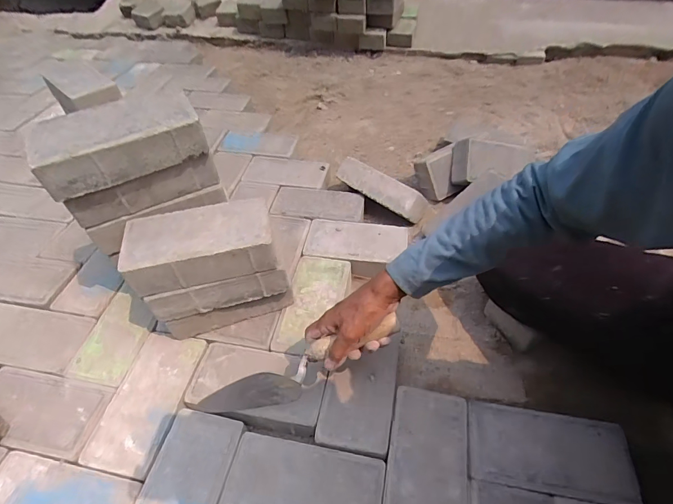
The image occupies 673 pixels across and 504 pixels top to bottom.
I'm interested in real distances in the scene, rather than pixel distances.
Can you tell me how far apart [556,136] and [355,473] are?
123.0 cm

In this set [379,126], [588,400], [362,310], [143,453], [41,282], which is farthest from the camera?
[379,126]

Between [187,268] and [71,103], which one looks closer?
[187,268]

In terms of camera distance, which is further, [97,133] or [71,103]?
[71,103]

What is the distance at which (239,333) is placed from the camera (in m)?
0.66

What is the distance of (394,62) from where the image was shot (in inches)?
59.29

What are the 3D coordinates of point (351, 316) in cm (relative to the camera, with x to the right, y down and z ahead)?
(2.0, 8.2, 47.5)

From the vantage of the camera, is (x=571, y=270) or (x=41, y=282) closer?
(x=571, y=270)

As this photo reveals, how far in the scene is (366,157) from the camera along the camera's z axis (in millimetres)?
1103

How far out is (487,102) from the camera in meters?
1.35

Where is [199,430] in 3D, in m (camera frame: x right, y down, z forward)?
(-0.198, 0.260, 0.554)

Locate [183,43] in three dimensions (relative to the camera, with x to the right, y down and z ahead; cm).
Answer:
(-63.5, -87.0, 159.0)

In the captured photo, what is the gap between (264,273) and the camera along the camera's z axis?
0.58m

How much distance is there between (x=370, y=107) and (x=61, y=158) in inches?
40.47

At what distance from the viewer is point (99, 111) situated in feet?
1.75

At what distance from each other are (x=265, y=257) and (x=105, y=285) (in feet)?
1.25

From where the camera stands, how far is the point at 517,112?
1335 millimetres

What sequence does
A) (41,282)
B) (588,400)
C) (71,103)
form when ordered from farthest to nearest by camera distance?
1. (71,103)
2. (41,282)
3. (588,400)

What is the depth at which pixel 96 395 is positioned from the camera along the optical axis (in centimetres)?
59.8

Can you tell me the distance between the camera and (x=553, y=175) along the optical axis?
39.3 centimetres

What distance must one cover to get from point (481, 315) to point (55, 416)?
0.73 metres

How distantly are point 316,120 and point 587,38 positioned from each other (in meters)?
1.37

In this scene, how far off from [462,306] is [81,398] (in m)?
0.67
